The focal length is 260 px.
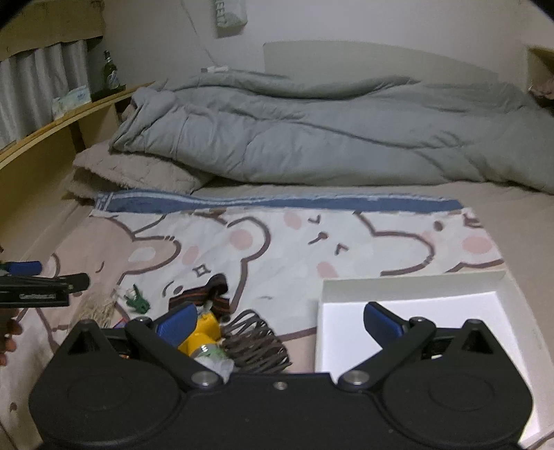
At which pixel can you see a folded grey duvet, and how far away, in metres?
[312, 138], 0.655 metres

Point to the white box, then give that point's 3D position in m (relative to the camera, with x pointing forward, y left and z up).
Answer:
[409, 305], at (0.344, -0.189, -0.096)

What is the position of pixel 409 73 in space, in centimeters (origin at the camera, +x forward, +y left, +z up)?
(85.0, -55.2, 72.7)

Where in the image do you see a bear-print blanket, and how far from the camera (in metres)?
(277, 239), 0.471 metres

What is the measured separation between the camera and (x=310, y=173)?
25.54 inches

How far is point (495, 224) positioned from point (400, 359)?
2.137 feet

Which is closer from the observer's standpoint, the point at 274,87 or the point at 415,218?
the point at 415,218

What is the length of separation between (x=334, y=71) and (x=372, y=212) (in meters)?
0.784

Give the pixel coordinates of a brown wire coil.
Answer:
(255, 341)

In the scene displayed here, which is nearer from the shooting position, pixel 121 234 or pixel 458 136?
pixel 121 234

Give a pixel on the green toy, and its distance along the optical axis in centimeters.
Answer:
[137, 299], 37.3 centimeters

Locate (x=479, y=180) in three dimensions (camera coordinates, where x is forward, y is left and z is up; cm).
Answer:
(62.1, -61.6, 19.0)

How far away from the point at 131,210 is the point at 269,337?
0.519 metres

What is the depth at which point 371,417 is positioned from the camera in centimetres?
4.2

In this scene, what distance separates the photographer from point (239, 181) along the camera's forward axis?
734mm

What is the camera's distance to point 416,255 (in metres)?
0.425

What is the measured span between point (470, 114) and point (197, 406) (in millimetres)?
1066

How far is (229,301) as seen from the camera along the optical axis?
354 mm

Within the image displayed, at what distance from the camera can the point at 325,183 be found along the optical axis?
0.660 metres

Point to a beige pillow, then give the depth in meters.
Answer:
[139, 173], 0.605 meters

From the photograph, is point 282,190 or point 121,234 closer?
point 121,234

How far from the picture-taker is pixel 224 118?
68.7 centimetres

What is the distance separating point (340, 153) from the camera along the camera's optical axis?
0.634 metres
